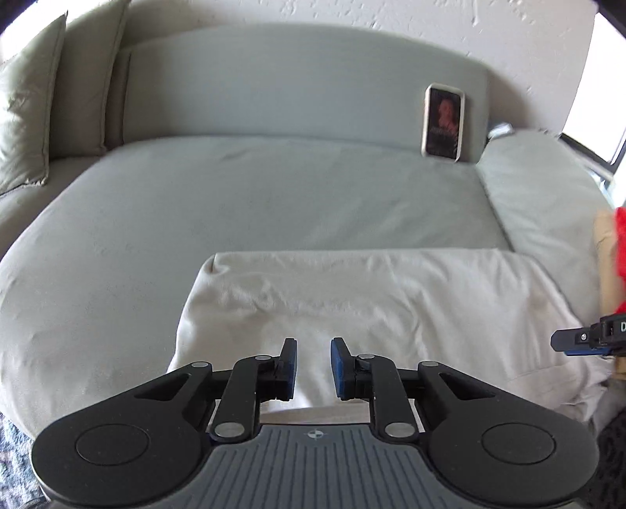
1. which one closer to camera, the grey-green sofa seat located at (235,204) or the folded off-white cotton garment located at (372,309)? Answer in JSON.
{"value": "folded off-white cotton garment"}
2. Quick check: how far is the folded off-white cotton garment located at (372,309) from the grey-green sofa seat located at (235,204)? Report lengths in m. Answer in JSON.
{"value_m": 0.213}
3. From where the camera stands, is the point at (546,302) or the point at (244,161) closer? Answer in JSON.
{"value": "point at (546,302)"}
4. What's the depth to the point at (189,44)? Report lengths in m. Answer in JSON.
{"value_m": 0.452}
5. Tell which is farther away: the point at (536,156) or the point at (366,237). Answer in JSON.
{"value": "point at (536,156)"}
6. Estimate depth: the point at (444,120). Report lengths in m. Answer in JSON.
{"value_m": 0.475}
